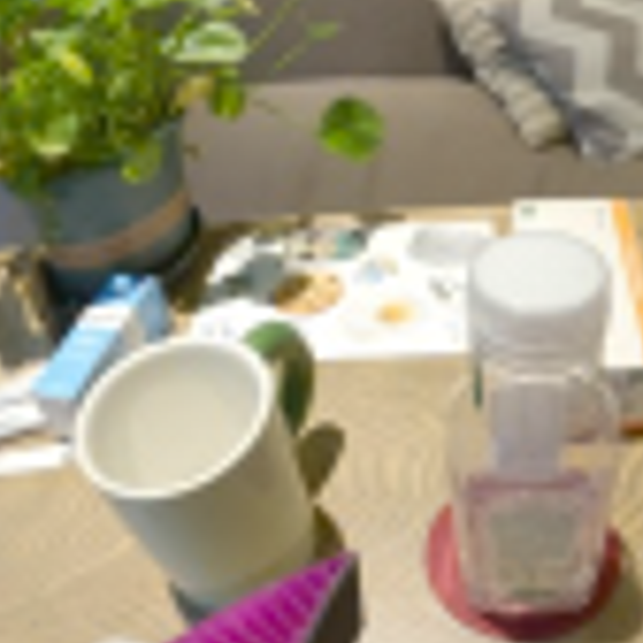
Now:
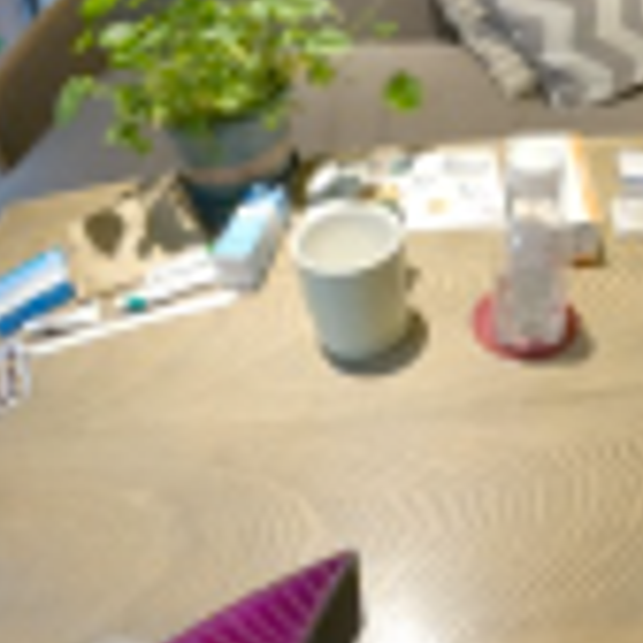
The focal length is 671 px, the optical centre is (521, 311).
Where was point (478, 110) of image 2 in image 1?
[485, 162]
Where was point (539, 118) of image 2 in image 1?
[566, 175]
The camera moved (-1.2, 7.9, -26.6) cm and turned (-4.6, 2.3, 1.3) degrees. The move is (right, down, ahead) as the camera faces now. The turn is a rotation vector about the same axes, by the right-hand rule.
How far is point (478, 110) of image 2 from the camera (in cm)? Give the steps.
In image 1: (485, 162)
Lens distortion: too large to triangulate
Depth by eye ≈ 128.4 cm
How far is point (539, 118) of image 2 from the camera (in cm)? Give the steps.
In image 1: (566, 175)
Lens distortion: small
Without the rotation = (566, 175) rotated by (4.6, -2.3, -1.3) degrees = (536, 117)
Parallax in x = 536 − 539 = -3 px, too small to triangulate
Depth by eye ≈ 127.3 cm
